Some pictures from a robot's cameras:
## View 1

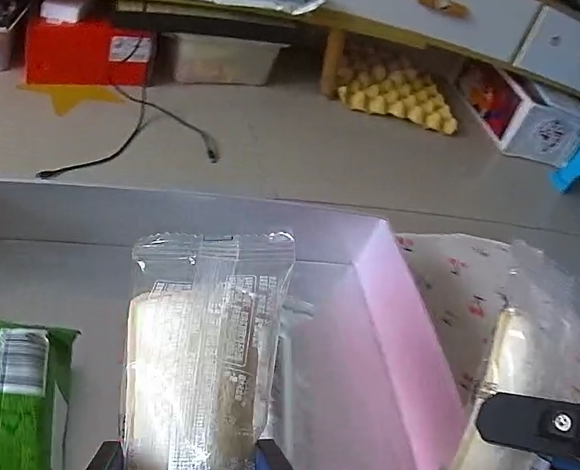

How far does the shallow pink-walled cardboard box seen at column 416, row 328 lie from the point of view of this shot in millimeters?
310 millimeters.

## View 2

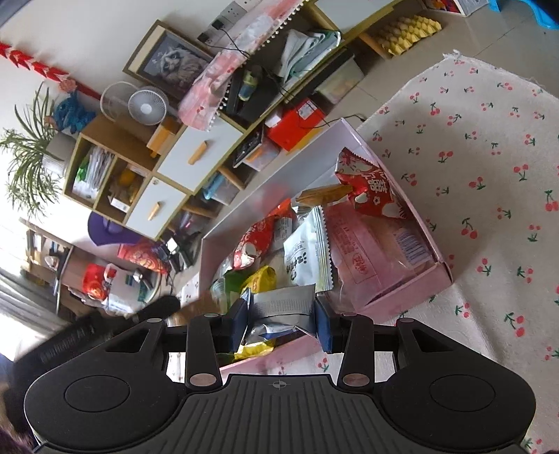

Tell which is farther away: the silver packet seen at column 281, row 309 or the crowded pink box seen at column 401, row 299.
The crowded pink box.

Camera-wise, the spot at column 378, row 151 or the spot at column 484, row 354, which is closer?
The spot at column 484, row 354.

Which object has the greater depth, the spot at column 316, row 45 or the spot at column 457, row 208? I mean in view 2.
The spot at column 316, row 45.

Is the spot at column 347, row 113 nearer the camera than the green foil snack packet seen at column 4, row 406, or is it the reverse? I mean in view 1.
The green foil snack packet seen at column 4, row 406.

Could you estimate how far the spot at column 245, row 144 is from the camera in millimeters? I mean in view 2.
1026 millimeters.

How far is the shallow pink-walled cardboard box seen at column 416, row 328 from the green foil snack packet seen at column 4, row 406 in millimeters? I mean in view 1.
212 millimeters.

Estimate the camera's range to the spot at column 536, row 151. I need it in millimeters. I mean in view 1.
1341 millimeters.

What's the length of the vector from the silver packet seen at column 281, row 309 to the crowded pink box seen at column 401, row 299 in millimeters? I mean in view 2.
84 millimeters.

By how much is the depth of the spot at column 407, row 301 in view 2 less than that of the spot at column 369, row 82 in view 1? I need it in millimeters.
1090 millimeters.

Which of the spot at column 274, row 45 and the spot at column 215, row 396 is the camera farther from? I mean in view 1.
The spot at column 274, row 45.

